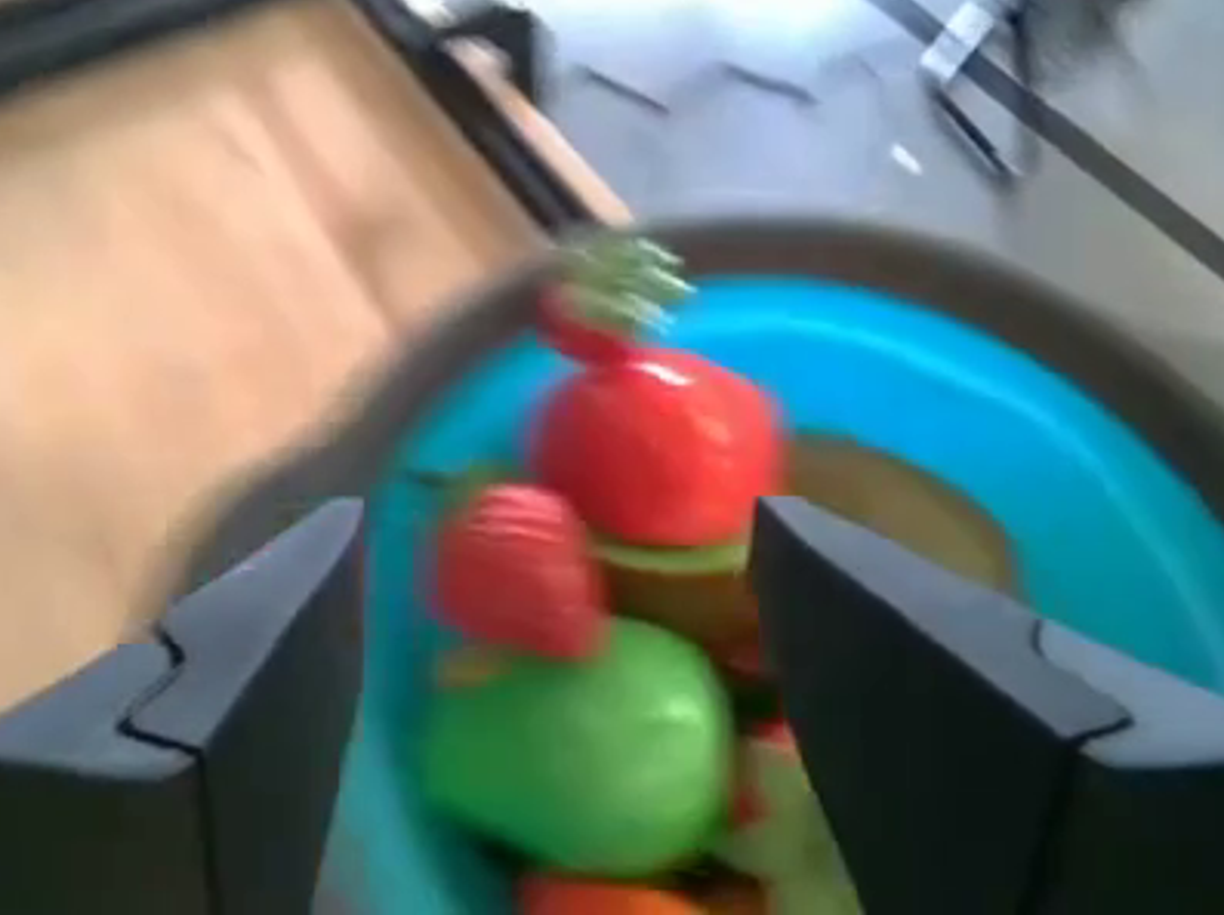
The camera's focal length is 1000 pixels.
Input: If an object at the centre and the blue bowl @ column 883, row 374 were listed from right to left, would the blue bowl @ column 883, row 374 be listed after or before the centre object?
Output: before
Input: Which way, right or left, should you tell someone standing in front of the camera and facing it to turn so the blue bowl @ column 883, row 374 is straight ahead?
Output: left
